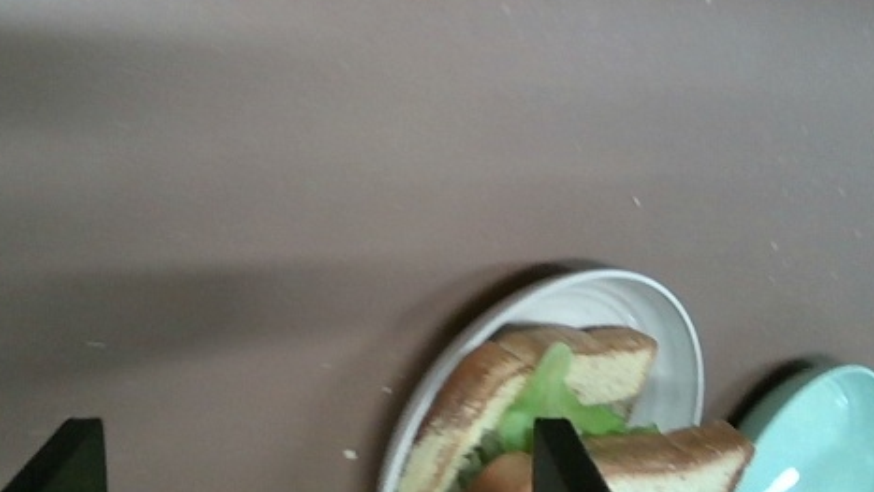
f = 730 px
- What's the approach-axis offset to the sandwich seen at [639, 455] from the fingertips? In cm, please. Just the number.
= 12.1
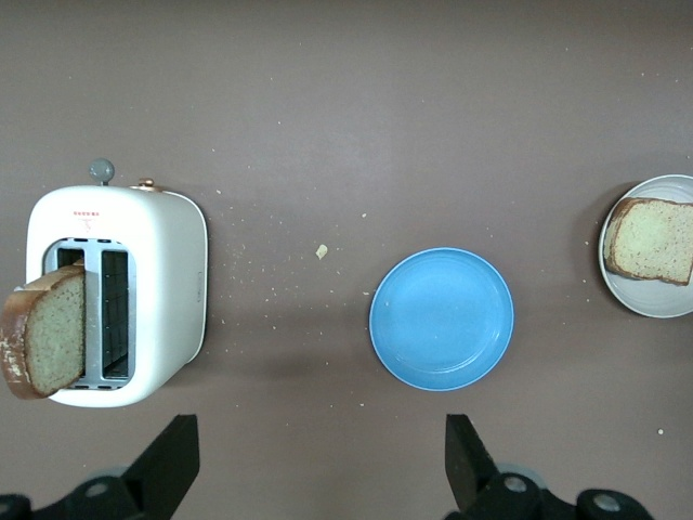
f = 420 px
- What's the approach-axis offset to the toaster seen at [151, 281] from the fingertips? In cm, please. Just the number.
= 24.8
